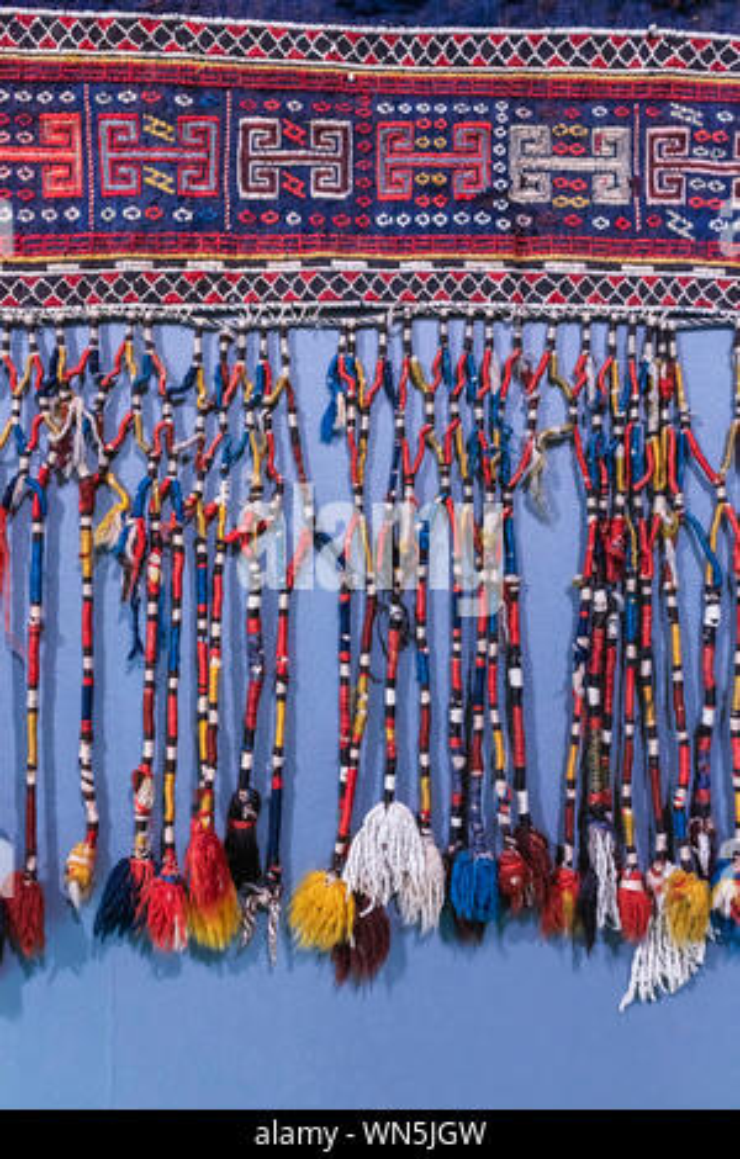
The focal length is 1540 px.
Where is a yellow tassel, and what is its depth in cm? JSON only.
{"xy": [321, 913], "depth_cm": 115.2}
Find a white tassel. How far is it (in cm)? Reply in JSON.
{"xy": [662, 960], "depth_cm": 117.3}
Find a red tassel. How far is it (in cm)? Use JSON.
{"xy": [166, 908], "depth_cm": 114.7}
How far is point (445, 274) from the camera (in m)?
1.154
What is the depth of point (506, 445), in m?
1.161
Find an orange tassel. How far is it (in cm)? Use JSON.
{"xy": [210, 886], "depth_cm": 114.3}
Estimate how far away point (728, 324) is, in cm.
116.9
